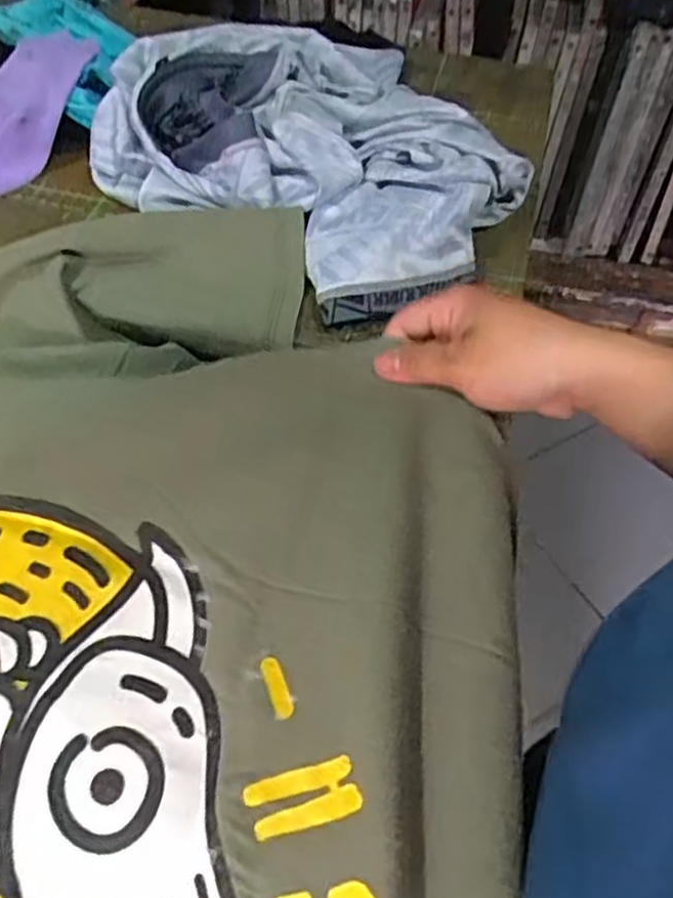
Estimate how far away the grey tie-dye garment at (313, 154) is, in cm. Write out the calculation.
Edge pixels: (115, 59), (475, 269)
True size ≈ 29.0 cm
Size in pixels = √((475 − 115)² + (269 − 59)²) = 417 px
Focal length ≈ 770 px
Distance from the camera = focal length × true size / size in pixels = 770 × 29.0 / 417 = 53.5 cm
